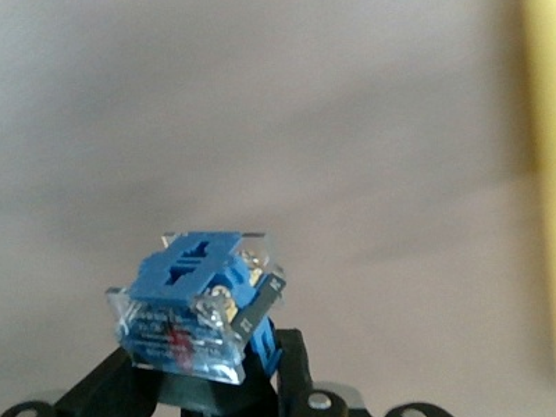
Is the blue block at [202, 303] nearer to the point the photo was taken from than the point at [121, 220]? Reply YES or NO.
YES
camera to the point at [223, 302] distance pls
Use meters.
0.119 m
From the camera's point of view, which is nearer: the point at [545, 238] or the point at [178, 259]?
The point at [178, 259]
